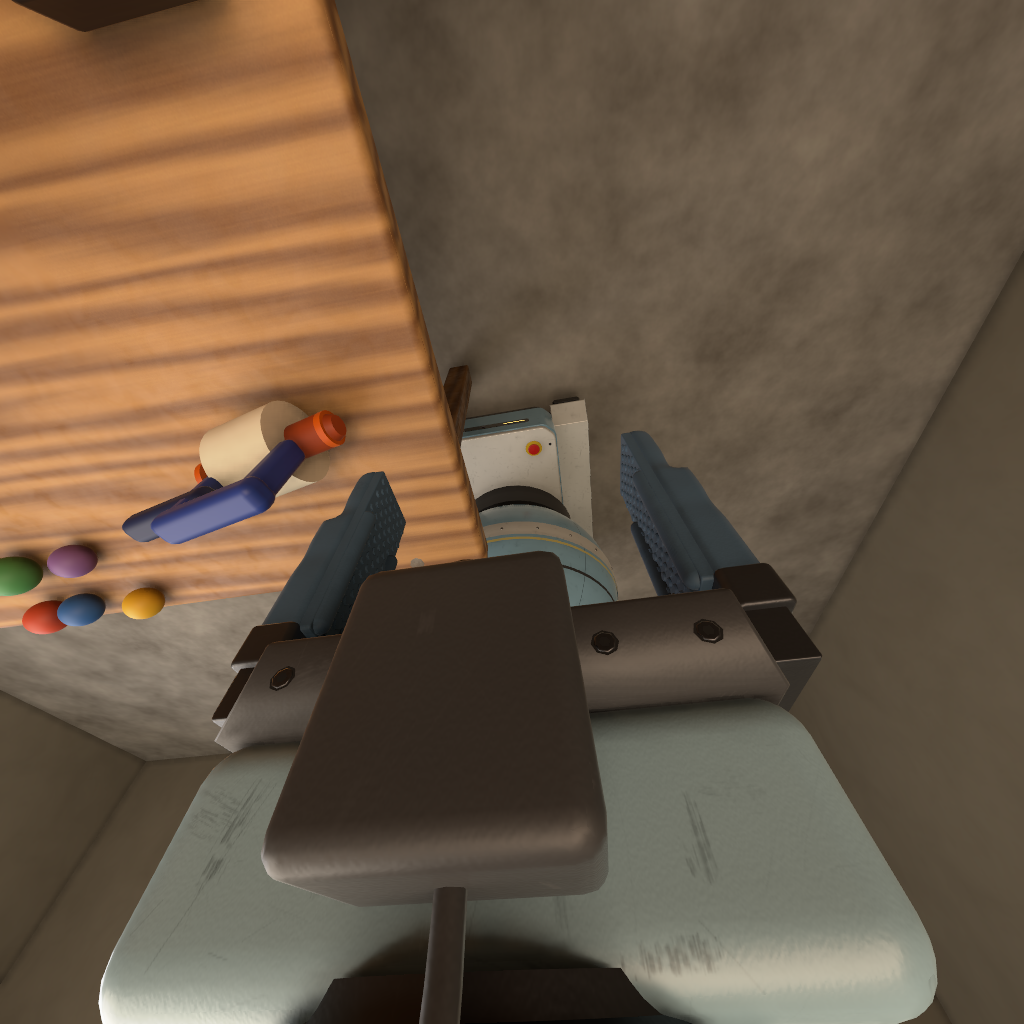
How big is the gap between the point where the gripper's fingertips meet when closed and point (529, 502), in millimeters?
954

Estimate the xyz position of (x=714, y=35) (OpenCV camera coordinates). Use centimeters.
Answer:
(40.7, -95.9, 75.7)

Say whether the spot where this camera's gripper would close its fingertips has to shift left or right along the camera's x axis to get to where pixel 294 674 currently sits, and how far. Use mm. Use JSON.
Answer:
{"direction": "left", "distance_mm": 39}

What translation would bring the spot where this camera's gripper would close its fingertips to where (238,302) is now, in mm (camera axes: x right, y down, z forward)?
(-275, -200, 225)

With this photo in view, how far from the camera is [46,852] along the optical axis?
2.341m

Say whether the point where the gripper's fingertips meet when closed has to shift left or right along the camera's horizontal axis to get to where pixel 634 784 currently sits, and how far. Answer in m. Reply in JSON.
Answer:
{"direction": "right", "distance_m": 0.019}

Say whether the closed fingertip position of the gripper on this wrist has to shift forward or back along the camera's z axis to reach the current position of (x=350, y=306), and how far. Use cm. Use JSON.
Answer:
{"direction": "forward", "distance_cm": 22.9}

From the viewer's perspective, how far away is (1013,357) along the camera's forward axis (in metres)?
1.044

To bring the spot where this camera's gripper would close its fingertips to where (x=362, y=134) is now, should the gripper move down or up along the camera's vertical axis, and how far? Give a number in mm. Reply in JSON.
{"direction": "up", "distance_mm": 303}

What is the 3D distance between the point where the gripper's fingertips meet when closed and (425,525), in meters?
0.432

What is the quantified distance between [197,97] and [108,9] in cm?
5.0

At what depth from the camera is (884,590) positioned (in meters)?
1.560

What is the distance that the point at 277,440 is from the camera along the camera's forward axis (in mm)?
397

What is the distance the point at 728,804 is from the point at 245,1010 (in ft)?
0.193

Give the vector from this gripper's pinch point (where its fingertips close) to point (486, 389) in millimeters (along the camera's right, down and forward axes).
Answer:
(-78, -375, 1033)

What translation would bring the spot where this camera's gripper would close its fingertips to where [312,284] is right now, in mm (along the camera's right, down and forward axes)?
(-196, -213, 217)

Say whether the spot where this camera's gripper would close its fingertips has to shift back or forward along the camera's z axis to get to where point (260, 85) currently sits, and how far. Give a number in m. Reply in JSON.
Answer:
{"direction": "forward", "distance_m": 0.134}

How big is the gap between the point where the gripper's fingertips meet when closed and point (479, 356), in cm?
107.6

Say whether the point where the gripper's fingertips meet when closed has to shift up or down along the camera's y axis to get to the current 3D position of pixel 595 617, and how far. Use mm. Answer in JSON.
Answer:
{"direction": "down", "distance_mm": 33}

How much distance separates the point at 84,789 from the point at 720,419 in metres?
4.425
